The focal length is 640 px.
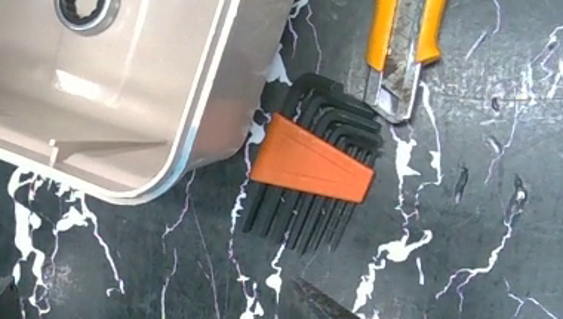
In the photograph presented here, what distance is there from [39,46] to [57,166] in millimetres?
145

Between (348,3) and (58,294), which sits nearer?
(348,3)

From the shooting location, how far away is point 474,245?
0.924ft

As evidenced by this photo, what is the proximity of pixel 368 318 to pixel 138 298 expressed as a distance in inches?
4.43

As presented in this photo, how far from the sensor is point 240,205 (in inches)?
12.01

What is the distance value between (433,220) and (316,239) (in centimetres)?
5.0

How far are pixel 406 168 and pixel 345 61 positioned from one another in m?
0.053

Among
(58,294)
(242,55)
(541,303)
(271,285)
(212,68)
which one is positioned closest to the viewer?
(212,68)

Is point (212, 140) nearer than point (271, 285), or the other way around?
point (212, 140)

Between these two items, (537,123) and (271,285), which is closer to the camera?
(537,123)

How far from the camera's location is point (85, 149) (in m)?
0.233

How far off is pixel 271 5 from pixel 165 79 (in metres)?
0.085

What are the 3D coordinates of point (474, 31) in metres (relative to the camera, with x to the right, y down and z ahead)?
(0.076, -0.051, 0.283)

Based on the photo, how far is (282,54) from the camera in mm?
302

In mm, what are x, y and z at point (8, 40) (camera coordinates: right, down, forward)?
(-147, -65, 332)

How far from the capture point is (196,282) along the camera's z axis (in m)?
0.310

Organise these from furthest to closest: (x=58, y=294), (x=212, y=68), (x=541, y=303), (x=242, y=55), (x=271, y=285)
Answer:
(x=58, y=294), (x=271, y=285), (x=541, y=303), (x=242, y=55), (x=212, y=68)

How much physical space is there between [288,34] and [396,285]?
0.396 ft

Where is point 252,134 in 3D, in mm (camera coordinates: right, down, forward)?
(-14, -11, 304)

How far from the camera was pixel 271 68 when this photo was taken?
30.2 cm

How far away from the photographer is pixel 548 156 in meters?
0.276

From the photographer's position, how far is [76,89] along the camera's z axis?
1.053ft

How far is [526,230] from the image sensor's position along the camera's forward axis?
10.92 inches
